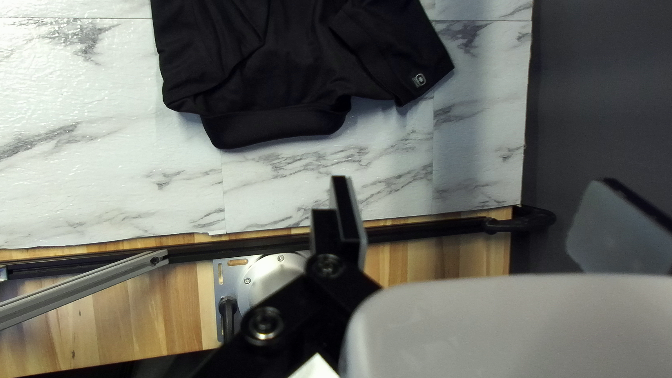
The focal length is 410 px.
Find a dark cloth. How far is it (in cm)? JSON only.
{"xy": [283, 42], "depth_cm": 51.6}
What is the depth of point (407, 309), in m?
0.072
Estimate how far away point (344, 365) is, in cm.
7.0
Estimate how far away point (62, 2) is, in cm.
47.6
